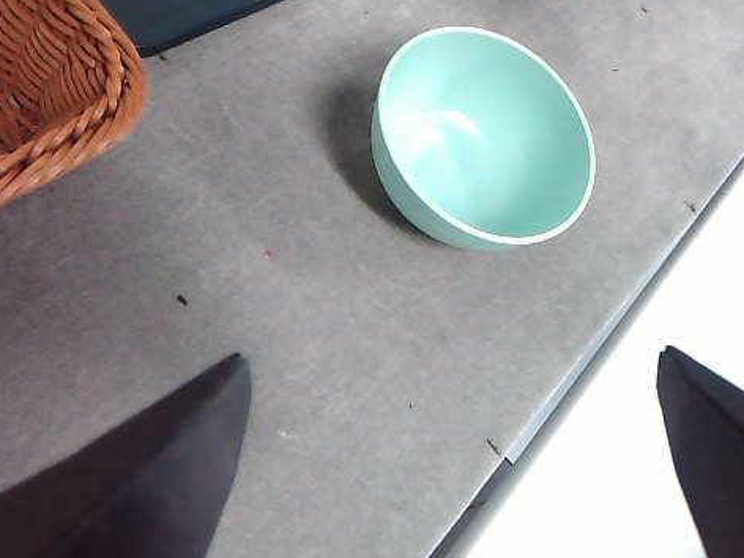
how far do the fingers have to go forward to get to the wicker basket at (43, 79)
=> 18.1 cm
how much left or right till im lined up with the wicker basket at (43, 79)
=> left by 16.6 cm
